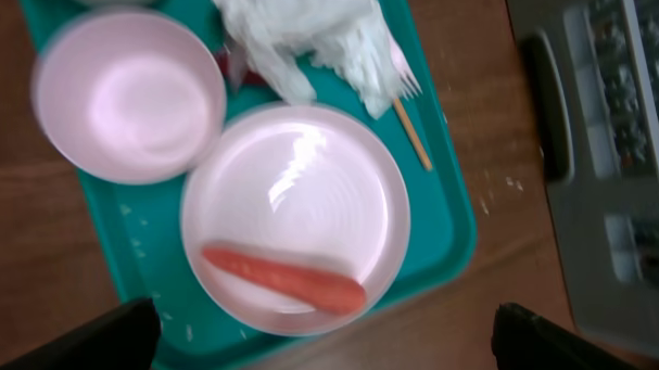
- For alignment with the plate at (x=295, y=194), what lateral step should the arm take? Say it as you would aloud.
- left one inch
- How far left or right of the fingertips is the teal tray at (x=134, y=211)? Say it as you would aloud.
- left six inches
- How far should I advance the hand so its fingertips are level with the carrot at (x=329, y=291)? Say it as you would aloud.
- six inches
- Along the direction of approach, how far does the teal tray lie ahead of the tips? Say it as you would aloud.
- seven inches
